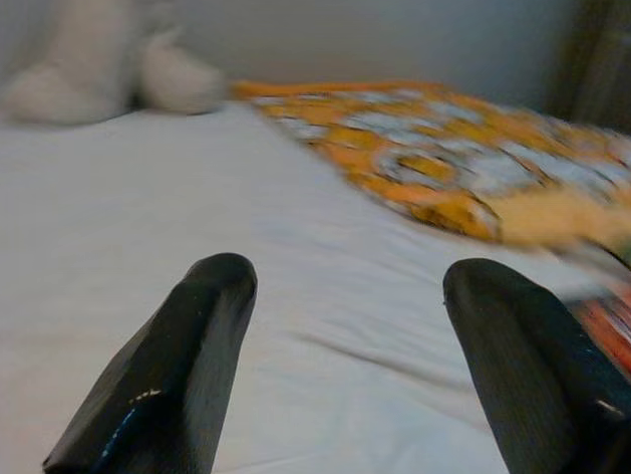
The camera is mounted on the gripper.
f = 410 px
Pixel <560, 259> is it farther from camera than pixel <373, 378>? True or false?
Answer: True
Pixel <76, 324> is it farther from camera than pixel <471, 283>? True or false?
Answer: True
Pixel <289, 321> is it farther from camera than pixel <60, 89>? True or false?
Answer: False
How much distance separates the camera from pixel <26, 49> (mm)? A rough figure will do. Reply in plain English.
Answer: Approximately 964 mm.
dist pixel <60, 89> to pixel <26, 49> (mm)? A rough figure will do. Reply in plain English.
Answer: Just about 215 mm.
